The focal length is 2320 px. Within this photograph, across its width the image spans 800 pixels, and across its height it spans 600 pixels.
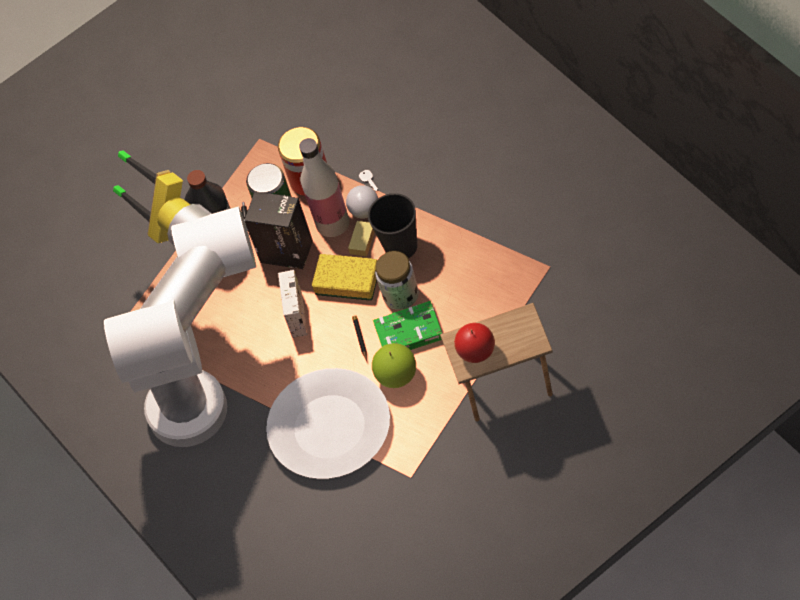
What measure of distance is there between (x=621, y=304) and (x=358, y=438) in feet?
1.603

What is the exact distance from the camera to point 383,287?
382.5 centimetres

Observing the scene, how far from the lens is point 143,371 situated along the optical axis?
11.603ft

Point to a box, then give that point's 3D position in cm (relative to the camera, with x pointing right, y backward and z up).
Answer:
(278, 230), at (-20.2, -385.7, 11.6)

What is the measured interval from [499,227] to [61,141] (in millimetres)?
832

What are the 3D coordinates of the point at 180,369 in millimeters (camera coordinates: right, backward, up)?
(-345, -3636, -109)

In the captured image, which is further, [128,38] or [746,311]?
[128,38]

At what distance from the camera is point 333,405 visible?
3.797m

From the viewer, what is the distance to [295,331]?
152.19 inches

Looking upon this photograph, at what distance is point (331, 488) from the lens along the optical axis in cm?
372.3

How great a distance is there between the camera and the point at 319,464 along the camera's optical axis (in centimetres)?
373.6

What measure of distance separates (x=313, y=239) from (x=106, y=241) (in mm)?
370

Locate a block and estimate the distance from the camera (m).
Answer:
(361, 239), 3.943 m

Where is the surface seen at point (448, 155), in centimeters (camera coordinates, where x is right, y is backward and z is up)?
(8.4, -403.2, 25.2)

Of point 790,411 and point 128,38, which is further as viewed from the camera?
point 128,38

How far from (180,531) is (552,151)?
0.924 meters

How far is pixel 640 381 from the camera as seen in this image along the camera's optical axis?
3.740 metres

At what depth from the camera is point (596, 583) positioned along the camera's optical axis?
4.259 metres
